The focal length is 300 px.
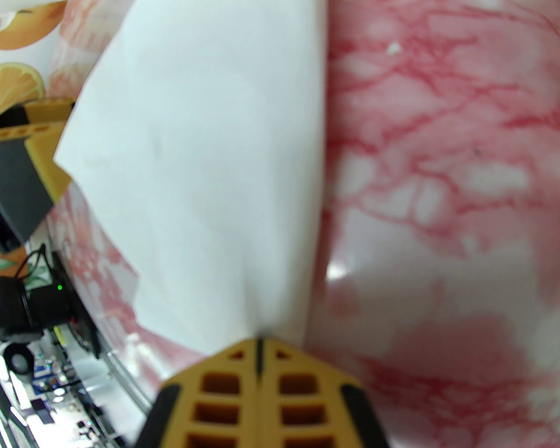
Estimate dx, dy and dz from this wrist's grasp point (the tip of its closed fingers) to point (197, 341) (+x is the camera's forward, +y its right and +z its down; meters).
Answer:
(0.032, -0.032, 0.011)

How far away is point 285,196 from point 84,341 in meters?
0.38

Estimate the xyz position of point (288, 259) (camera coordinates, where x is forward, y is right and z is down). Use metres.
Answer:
(0.079, 0.007, 0.013)

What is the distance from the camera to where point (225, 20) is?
0.245 feet

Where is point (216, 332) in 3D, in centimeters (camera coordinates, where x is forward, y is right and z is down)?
(10.7, -1.8, 4.8)

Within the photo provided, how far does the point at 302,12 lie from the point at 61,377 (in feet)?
15.10

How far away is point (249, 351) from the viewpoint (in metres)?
0.08

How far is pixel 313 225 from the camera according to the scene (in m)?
0.08

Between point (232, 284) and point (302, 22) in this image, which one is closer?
point (302, 22)

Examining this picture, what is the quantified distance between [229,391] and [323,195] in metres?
0.06

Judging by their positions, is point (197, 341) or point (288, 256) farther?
point (197, 341)

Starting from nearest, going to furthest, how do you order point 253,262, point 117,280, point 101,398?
point 253,262
point 117,280
point 101,398

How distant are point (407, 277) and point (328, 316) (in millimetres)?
28

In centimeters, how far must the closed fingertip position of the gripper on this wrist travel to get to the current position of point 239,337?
1.3

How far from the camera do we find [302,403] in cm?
5.5

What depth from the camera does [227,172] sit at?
0.09 meters

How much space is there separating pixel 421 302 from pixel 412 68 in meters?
0.06

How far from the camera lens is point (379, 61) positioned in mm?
62

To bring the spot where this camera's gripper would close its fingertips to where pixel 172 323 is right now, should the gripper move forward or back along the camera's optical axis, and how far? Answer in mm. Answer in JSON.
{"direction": "forward", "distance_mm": 47}

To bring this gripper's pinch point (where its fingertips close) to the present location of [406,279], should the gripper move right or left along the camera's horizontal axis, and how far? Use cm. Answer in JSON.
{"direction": "right", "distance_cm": 3.4}

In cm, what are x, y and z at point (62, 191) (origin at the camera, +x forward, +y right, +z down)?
(11.3, -9.5, -0.9)

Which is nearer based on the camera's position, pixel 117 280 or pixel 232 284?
pixel 232 284

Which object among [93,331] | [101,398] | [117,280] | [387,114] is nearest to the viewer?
[387,114]

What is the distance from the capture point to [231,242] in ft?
0.30

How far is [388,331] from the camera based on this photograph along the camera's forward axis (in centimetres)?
7.0

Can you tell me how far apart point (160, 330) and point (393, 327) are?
13.1 centimetres

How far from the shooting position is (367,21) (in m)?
0.06
